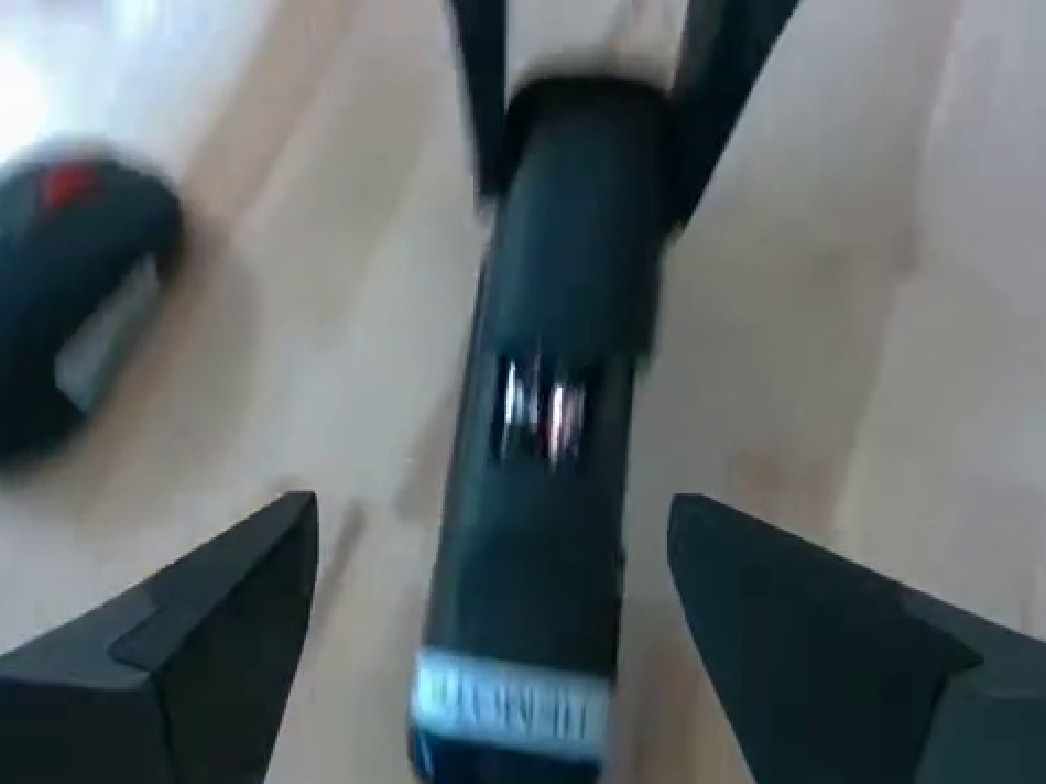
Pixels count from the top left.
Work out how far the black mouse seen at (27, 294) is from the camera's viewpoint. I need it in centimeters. 17.6
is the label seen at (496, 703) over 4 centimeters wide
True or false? False
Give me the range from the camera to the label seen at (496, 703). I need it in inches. 5.7
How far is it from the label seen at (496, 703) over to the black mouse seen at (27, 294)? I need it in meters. 0.147
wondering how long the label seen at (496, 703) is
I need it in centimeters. 4.1
